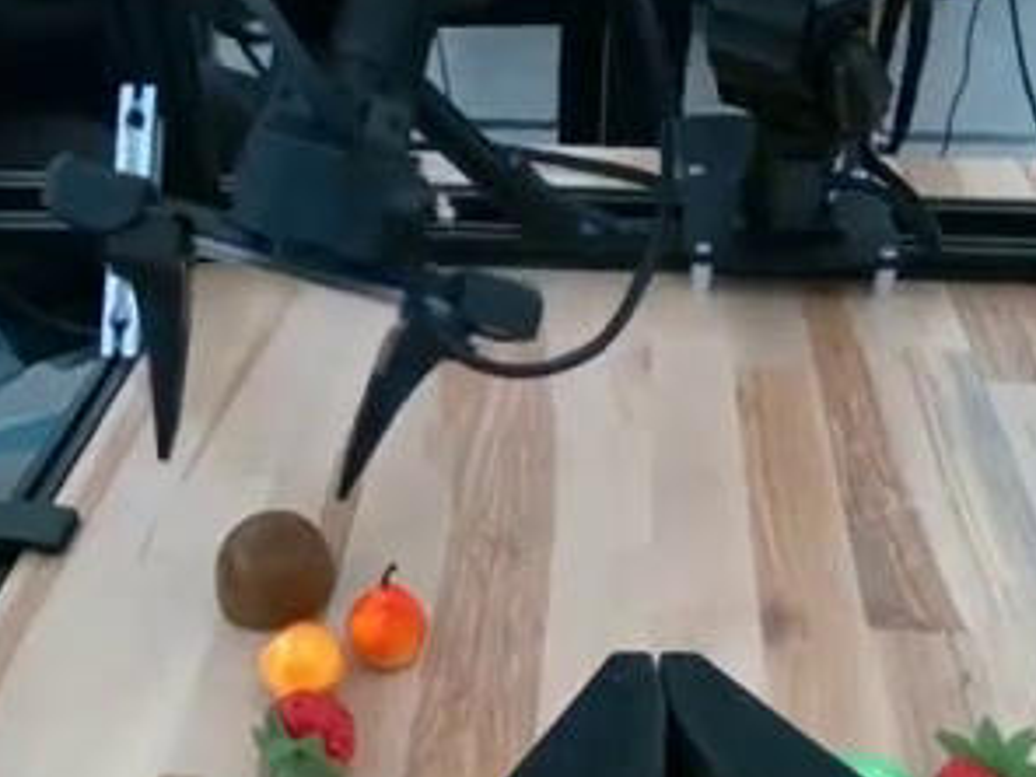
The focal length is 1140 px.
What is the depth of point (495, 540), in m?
0.504
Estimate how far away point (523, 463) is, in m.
0.546
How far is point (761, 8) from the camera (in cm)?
58.6
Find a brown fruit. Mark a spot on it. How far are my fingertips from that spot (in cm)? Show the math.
Where the fingertips would meet: at (661, 700), depth: about 10.9 cm
Brown fruit: at (271, 565), depth: about 45.2 cm
Forward = object depth - fingertip depth = 45.2 - 10.9 = 34.3 cm
Right of the fingertips: about -12.2 cm
Down from the fingertips: about 0.5 cm
Total distance = sqrt(forward^2 + right^2 + down^2) = sqrt(34.3^2 + (-12.2)^2 + 0.5^2) = 36.4 cm
